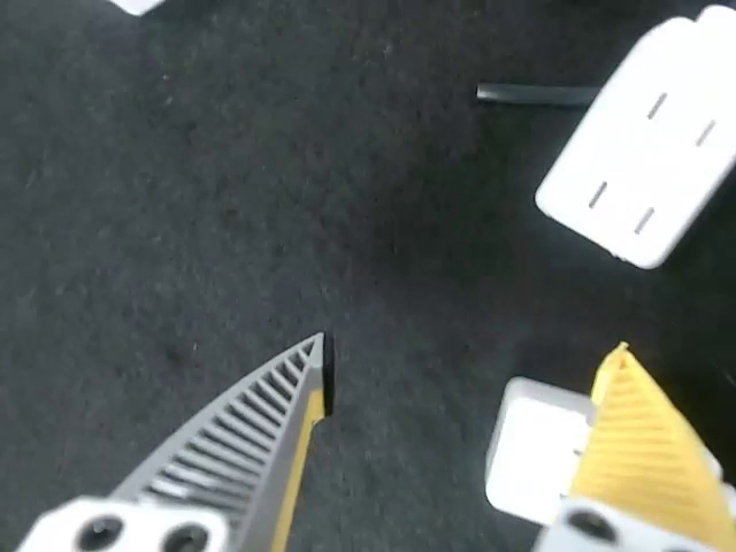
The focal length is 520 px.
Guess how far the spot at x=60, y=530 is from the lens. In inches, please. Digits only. 2.7
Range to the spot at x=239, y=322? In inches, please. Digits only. 6.4
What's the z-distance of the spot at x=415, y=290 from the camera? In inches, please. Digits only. 5.9
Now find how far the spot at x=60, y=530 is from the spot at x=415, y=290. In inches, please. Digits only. 4.1
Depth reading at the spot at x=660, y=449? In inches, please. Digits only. 3.5
